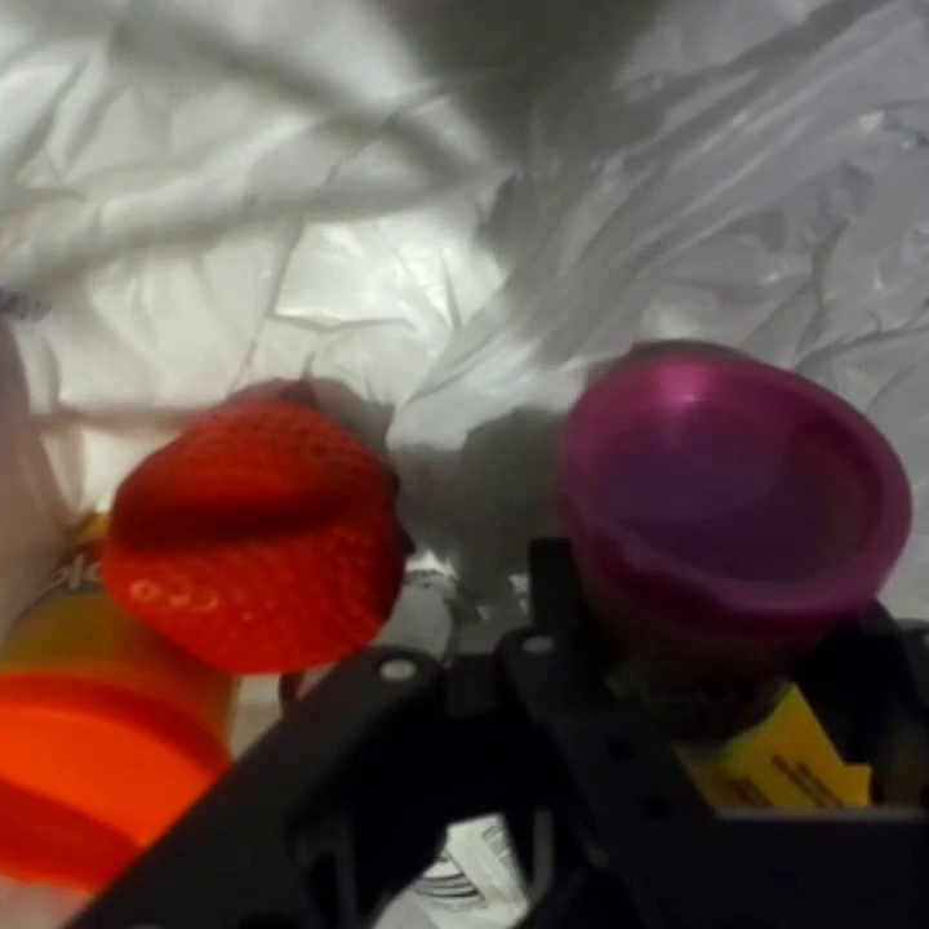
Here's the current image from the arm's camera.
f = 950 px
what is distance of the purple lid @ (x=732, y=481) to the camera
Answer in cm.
14.7 centimetres
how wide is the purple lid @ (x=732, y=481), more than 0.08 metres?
no
